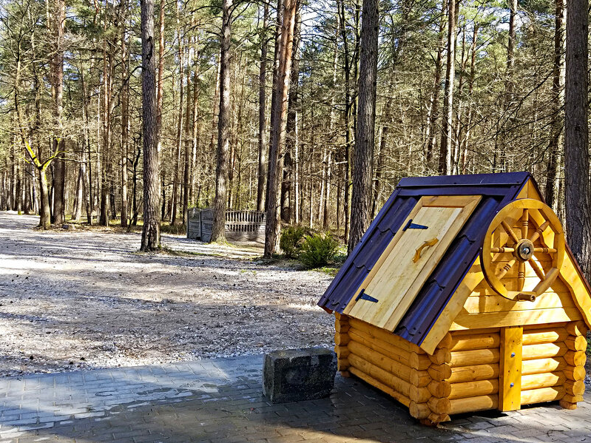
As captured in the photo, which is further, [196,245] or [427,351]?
[196,245]

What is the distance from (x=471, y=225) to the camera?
4694 millimetres

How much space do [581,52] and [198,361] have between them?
7.68 meters

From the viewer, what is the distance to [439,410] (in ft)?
14.6

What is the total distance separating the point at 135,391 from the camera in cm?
536

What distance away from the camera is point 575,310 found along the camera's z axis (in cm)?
492

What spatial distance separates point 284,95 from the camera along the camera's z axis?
18.6 meters

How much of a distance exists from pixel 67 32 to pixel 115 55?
284 centimetres

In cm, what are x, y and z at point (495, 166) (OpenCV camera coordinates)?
(517, -143, 1382)

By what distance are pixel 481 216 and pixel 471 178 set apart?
0.58m

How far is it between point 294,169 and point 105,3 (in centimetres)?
1777

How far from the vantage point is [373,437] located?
4339mm

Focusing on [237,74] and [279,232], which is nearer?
[279,232]

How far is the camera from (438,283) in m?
4.53

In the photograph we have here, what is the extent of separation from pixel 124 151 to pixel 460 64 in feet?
61.7

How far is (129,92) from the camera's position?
29.0 metres

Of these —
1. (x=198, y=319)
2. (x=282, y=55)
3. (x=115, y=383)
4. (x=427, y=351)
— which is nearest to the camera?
(x=427, y=351)

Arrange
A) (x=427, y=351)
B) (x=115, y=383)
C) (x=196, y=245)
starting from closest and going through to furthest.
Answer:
(x=427, y=351) → (x=115, y=383) → (x=196, y=245)

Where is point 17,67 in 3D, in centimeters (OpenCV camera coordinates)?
(-1425, -787, 2742)

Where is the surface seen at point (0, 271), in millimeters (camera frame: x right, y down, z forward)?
(-7515, 1285, 13483)

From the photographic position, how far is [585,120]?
8775mm

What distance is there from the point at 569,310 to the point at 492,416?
4.00 feet

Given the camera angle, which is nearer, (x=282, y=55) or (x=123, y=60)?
(x=282, y=55)
